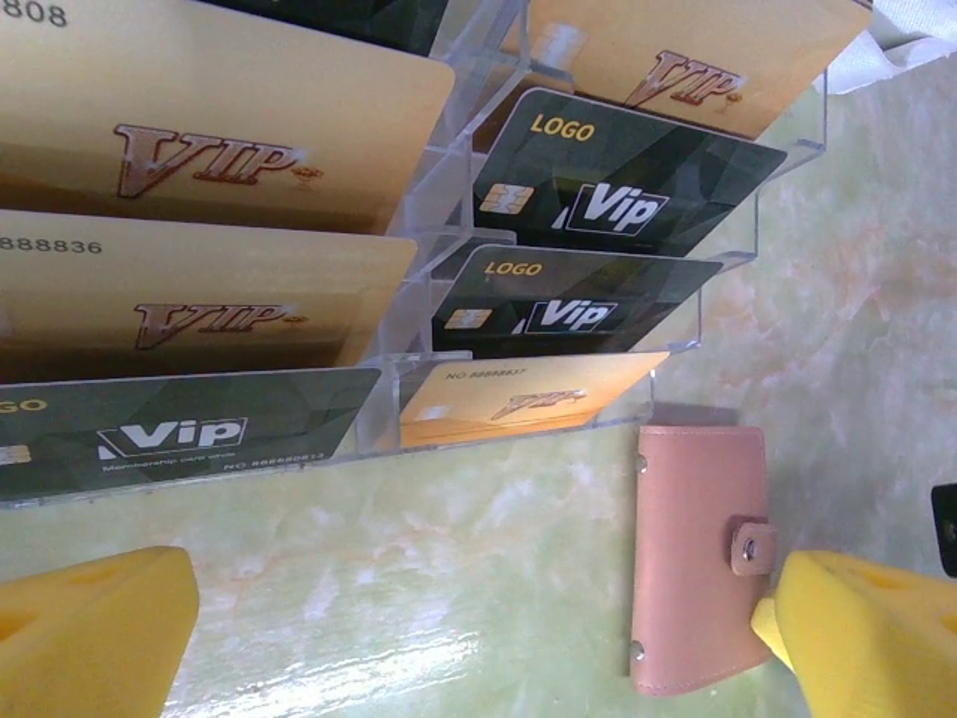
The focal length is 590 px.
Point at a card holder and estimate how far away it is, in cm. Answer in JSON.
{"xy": [706, 546], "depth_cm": 24.3}
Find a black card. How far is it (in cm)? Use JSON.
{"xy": [519, 299], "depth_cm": 15.1}
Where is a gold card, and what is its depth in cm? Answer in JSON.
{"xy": [497, 397], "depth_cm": 17.4}
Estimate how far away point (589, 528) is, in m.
0.23
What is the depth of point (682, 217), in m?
0.16
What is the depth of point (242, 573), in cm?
16.5
